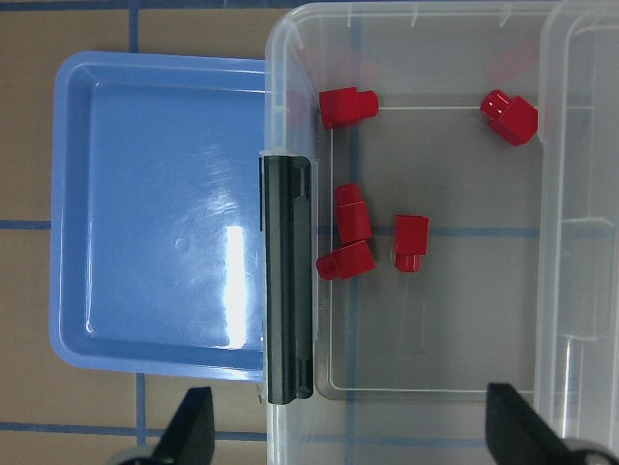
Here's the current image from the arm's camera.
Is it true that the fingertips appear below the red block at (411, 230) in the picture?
Yes.
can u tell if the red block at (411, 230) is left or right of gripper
Right.
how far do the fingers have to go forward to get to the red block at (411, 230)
11.6 in.
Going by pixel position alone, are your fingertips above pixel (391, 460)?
Yes.
